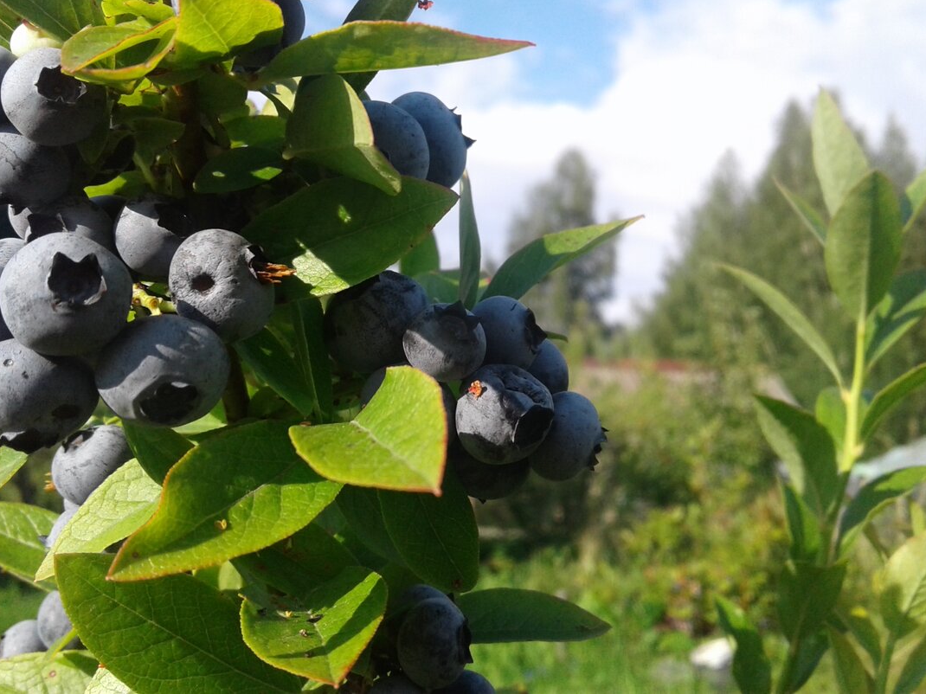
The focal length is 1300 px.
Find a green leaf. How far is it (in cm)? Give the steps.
Position in the image: (381, 50)
Edge pixels: (260, 71), (528, 41)
Apparent span = √((528 − 260)² + (71 − 41)²) = 270 px
Actual span ≈ 3.7 cm
Depth = focal length × actual span / apparent span = 1300 × 3.7 / 270 = 17.8 cm
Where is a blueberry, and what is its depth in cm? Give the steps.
Position in the image: (163, 371)
Edge pixels: (95, 381), (228, 362)
Apparent span = √((228 − 95)² + (381 − 362)²) = 134 px
Actual span ≈ 1.8 cm
Depth = focal length × actual span / apparent span = 1300 × 1.8 / 134 = 17.5 cm
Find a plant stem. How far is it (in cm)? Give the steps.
Position in the image: (854, 399)
Edge pixels: (848, 472), (864, 308)
Apparent span = √((864 − 848)² + (472 − 308)²) = 165 px
Actual span ≈ 3.9 cm
Depth = focal length × actual span / apparent span = 1300 × 3.9 / 165 = 30.7 cm
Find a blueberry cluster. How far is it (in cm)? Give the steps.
Position in the image: (482, 374)
Edge pixels: (344, 291), (594, 464)
Apparent span = √((594 − 344)² + (464 − 291)²) = 304 px
Actual span ≈ 4.6 cm
Depth = focal length × actual span / apparent span = 1300 × 4.6 / 304 = 19.7 cm
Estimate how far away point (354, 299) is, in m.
0.197
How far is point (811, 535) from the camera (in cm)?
29.5
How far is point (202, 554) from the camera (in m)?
0.168
